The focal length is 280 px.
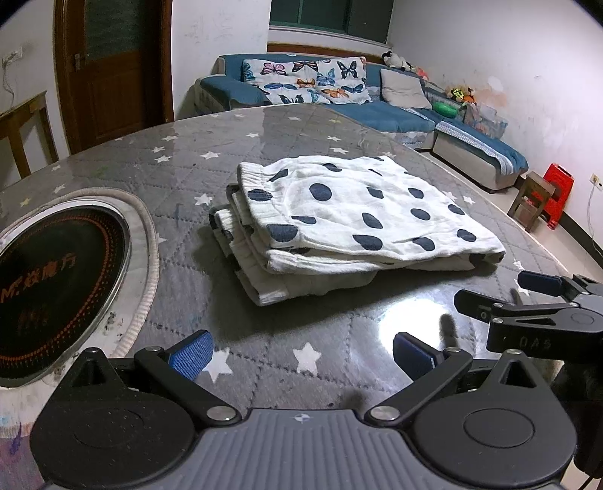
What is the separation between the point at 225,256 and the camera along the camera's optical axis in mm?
231

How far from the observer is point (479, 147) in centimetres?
188.0

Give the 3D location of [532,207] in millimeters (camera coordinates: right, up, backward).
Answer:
(1757, 447, -1603)

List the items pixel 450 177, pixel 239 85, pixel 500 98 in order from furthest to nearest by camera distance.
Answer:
1. pixel 500 98
2. pixel 239 85
3. pixel 450 177

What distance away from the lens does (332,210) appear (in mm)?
228

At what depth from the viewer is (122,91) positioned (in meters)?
1.50

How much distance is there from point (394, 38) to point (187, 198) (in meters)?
3.94

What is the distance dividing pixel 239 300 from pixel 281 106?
1.829ft

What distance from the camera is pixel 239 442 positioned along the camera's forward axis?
0.05 metres

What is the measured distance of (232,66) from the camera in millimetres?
1618

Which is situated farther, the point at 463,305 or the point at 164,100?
the point at 164,100

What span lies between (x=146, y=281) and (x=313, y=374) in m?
0.15

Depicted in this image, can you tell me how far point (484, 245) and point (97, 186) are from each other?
47.3cm

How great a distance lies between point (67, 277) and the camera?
0.20 meters

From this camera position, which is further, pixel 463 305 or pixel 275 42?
pixel 275 42

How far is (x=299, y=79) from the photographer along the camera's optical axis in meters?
1.82

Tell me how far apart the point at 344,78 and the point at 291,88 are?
1.895ft

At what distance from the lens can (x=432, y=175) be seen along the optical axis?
0.41m

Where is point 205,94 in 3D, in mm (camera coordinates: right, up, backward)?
(-641, 1111, -1490)

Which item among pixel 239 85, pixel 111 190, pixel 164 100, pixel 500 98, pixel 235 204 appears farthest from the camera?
pixel 500 98

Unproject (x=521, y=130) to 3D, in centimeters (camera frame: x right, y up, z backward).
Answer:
(216.1, 134.4, -192.4)

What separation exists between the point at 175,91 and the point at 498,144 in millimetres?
2808

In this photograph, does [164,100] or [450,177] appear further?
[164,100]
